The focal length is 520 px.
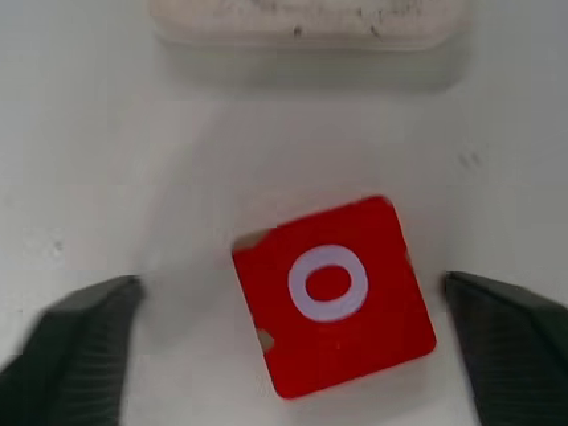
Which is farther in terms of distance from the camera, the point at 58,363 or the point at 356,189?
the point at 356,189

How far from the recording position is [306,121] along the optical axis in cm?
10.7

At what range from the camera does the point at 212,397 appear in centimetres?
10.3

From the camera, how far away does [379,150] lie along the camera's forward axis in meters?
0.11

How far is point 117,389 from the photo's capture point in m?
0.08

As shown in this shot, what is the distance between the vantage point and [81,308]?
0.252 feet

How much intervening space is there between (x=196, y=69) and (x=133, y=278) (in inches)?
1.71

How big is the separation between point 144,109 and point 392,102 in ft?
0.16

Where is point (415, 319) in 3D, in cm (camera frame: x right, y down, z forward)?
(2.4, 2.0, 9.7)

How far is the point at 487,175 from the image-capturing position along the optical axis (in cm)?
10.9

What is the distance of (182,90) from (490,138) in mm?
63

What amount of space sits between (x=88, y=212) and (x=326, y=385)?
0.192 feet

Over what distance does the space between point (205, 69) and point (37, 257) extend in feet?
0.17

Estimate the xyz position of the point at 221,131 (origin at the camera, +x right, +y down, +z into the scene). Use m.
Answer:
(-0.013, -0.016, 0.107)

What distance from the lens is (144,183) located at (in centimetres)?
10.7

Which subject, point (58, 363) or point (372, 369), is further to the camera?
point (372, 369)

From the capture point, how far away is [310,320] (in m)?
0.10

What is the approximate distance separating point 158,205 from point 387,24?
0.06m

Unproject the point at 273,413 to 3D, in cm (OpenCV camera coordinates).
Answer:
(-0.2, 4.1, 10.4)

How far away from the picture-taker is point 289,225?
9.7 centimetres

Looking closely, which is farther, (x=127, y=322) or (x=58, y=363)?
(x=127, y=322)
